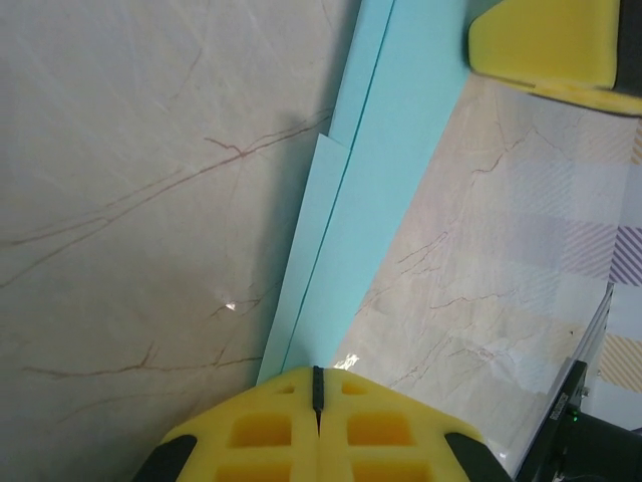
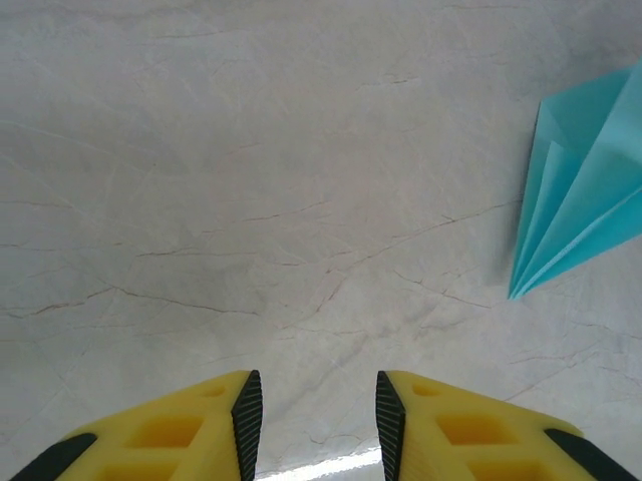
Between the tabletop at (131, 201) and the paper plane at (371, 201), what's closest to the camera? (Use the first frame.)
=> The tabletop
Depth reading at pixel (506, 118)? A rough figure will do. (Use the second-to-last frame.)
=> Approx. 160 millimetres
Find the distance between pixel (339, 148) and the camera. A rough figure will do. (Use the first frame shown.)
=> Approx. 87 millimetres
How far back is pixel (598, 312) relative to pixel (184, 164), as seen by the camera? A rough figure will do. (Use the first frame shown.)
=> Approx. 440 millimetres
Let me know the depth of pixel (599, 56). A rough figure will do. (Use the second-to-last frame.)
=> Approx. 97 millimetres
